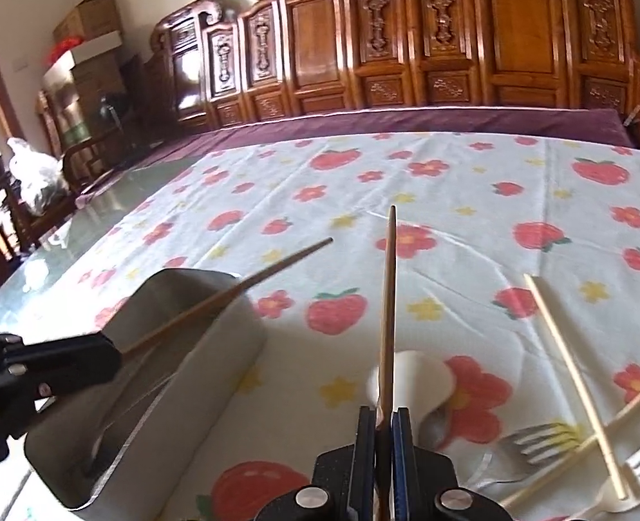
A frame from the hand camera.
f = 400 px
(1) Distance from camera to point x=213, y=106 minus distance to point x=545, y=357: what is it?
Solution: 56.4 inches
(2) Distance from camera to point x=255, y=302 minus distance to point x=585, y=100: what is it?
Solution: -21.6 inches
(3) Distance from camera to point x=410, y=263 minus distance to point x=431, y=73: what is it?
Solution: -31.4 inches
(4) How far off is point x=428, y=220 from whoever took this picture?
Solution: 15.4 inches
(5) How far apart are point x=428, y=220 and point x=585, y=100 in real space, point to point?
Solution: 36.9 inches
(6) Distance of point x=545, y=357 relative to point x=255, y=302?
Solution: 9.7 inches
